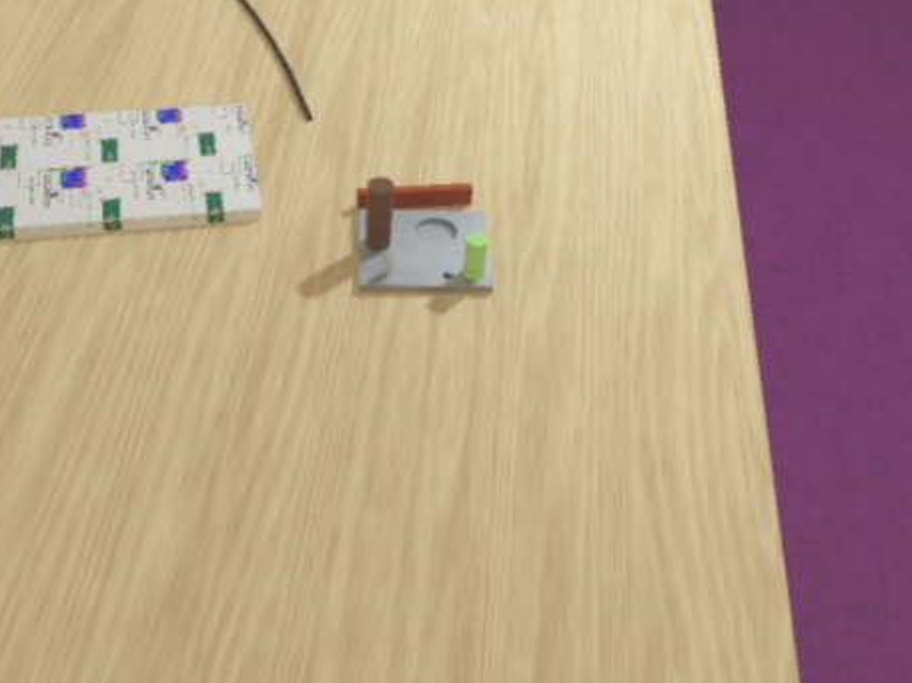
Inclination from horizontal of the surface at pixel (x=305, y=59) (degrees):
0
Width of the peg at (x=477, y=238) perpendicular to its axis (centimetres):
1.8
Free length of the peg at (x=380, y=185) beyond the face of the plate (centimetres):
6.4
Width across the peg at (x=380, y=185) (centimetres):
2.2
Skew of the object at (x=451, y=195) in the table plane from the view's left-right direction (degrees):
10
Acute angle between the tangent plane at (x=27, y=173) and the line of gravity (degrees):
90
